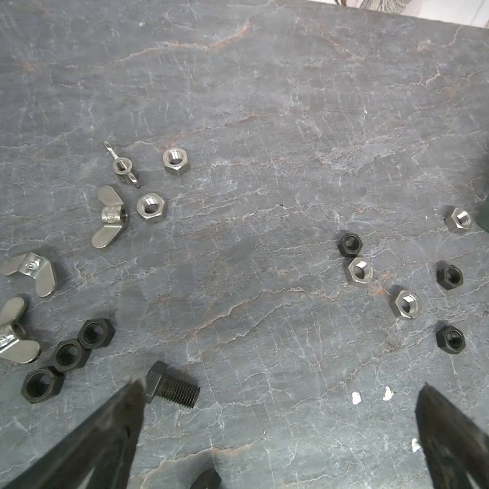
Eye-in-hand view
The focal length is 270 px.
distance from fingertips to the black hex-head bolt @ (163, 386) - 6 inches
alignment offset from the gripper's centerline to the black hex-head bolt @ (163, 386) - left by 3 inches / down by 4 inches
